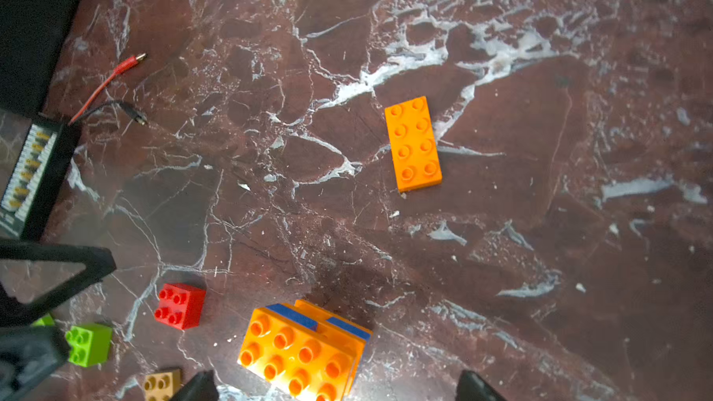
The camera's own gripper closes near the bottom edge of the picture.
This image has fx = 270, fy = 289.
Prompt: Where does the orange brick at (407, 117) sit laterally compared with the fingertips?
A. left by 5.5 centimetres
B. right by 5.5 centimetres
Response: B.

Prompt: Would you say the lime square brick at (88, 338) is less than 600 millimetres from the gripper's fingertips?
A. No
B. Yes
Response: B.

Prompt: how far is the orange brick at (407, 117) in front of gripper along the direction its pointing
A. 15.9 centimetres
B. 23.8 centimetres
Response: A.

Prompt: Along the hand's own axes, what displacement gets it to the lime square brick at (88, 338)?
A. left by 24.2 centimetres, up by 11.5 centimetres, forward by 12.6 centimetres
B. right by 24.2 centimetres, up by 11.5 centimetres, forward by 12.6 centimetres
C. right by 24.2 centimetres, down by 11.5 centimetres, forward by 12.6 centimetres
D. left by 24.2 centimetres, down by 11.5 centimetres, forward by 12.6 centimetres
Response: D.

